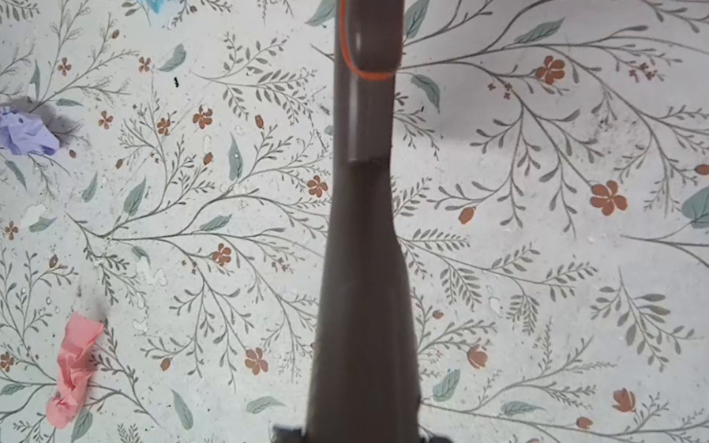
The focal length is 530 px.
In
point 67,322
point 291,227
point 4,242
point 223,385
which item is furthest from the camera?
point 4,242

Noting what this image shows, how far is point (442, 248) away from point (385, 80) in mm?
204

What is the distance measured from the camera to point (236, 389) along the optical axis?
1.282 feet

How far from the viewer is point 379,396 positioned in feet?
0.307

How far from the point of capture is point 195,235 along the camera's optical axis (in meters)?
0.399

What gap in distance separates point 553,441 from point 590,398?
0.032 meters

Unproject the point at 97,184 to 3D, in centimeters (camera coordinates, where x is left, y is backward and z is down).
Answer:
(20.7, -43.0, -3.0)

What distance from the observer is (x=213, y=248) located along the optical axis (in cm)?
39.3

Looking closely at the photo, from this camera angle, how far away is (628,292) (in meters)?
0.295

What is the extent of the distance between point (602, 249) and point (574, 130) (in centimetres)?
6.5

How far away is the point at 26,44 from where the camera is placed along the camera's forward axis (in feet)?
1.488

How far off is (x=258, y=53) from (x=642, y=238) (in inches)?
10.64

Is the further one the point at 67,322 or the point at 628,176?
the point at 67,322

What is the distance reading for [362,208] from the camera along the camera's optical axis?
5.34 inches

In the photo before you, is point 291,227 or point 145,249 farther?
point 145,249

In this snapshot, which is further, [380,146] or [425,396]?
[425,396]

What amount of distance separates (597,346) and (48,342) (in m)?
0.419

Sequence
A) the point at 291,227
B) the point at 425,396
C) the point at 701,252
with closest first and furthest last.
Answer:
the point at 701,252 < the point at 425,396 < the point at 291,227

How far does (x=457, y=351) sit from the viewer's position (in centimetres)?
33.2

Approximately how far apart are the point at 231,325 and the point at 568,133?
25.7 cm

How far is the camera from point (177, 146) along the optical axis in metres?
0.401

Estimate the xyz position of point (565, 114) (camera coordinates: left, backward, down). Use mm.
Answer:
(-123, -301, -59)

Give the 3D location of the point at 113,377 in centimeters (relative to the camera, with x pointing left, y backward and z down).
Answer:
(18.8, -43.2, 11.1)
